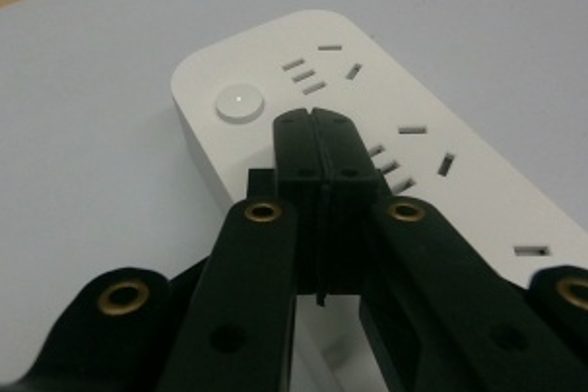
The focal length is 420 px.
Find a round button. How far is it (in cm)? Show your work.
Location: (239, 101)
Endpoints: (216, 103), (262, 103)
Size in the image = 262 - 216 = 46 px
Real size ≈ 1.4 cm
Distance from the camera = focal length * real size / size in the image = 420 * 1.4 / 46 = 12.8 cm
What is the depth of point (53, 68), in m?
0.196
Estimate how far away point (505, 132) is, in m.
0.157
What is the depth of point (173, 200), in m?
0.149
